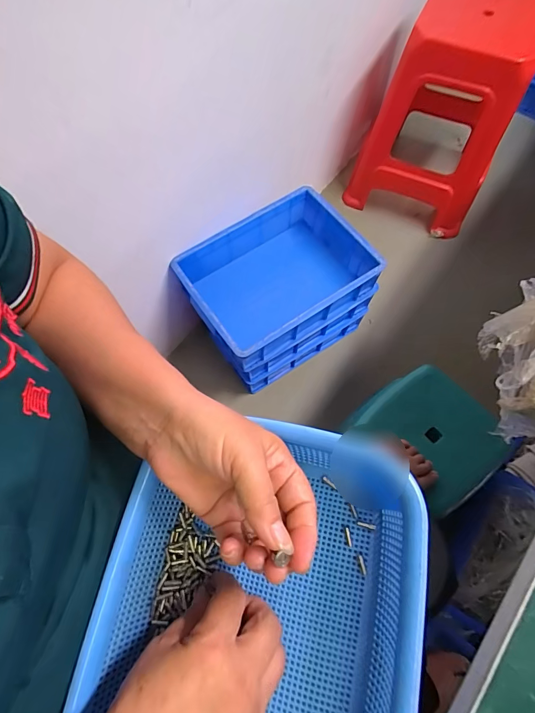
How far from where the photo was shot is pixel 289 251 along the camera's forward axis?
39.43 inches

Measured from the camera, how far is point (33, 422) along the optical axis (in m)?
0.168

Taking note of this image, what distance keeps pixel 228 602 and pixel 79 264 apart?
303mm

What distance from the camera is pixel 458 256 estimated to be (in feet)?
4.220

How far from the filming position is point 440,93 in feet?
4.216

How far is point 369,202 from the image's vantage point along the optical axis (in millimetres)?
1297

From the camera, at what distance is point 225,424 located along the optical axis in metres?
0.228

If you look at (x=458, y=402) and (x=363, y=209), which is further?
(x=363, y=209)

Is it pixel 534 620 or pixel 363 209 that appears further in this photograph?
pixel 363 209

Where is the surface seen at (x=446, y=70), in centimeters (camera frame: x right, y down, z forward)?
(44.1, -70.6, 96.5)

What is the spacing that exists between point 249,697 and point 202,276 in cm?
83.1

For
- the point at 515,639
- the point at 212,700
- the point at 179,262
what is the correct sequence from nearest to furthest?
the point at 212,700
the point at 515,639
the point at 179,262

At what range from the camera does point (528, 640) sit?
225mm

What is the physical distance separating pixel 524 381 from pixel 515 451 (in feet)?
2.465

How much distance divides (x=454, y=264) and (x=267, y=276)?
72.5cm

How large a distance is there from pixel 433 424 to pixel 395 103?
898mm

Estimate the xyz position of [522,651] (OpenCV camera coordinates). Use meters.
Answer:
(0.157, 0.182, 0.223)

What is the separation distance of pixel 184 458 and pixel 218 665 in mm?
123

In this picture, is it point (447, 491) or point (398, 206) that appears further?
point (398, 206)

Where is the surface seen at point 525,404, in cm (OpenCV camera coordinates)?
(17.8, 3.4, 25.9)

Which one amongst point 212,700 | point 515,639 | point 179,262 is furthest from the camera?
point 179,262

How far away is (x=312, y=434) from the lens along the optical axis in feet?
0.867

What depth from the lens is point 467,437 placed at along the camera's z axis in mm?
682
